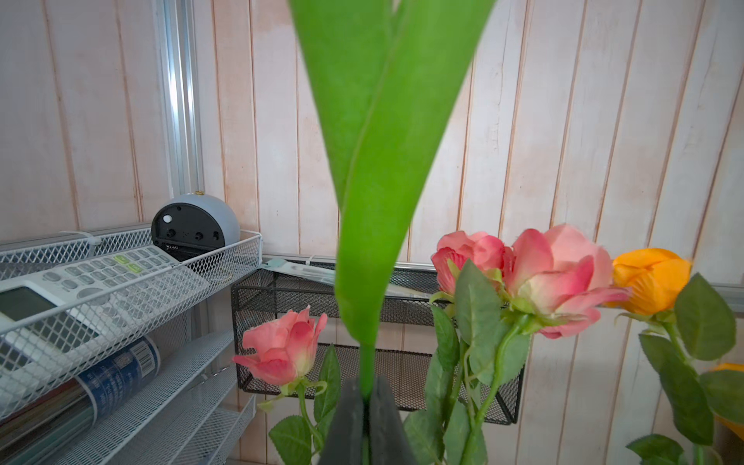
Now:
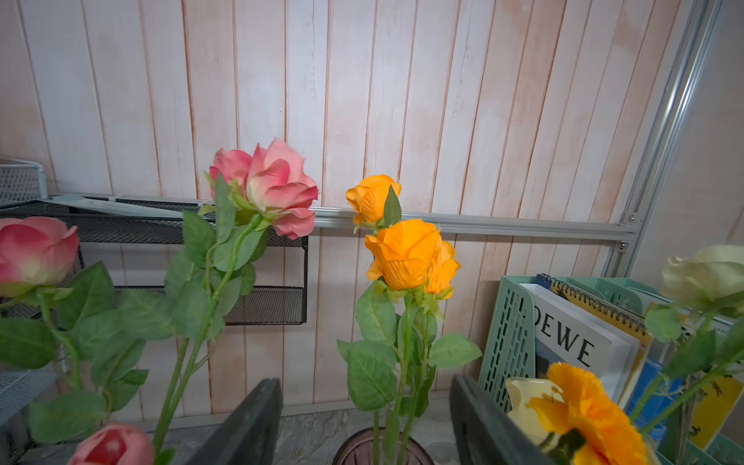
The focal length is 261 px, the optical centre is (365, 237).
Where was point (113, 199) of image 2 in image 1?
[308, 262]
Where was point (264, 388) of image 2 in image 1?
on the gripper
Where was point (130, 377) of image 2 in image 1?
out of view
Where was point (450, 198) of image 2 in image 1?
hidden
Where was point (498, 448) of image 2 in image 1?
on the gripper
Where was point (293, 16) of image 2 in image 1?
[480, 68]
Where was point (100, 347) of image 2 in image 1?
hidden
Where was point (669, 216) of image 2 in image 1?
out of view
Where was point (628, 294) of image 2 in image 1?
out of view
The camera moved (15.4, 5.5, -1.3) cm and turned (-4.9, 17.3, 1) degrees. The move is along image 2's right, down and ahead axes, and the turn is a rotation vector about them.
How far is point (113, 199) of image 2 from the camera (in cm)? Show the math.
In image 1: (308, 262)
Lens distortion: small
Corrected for the turn = (308, 262) rotated by (4.9, -17.3, -1) degrees = (217, 243)
Shift in x = 217 - 113 = 104 px
Pixels from centre = 217 - 365 = -148 px
Depth = (focal length * move right - pixels from centre * move ahead) / shift = (261 * 15.4 - (-148) * (-1.3)) / 104 = (4019.4 - 192.4) / 104 = 3827 / 104 = 36.8 cm
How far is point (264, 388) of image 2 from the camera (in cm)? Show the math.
In image 1: it moves with the camera, so can't triangulate
Depth by eye ≈ 8.5 cm
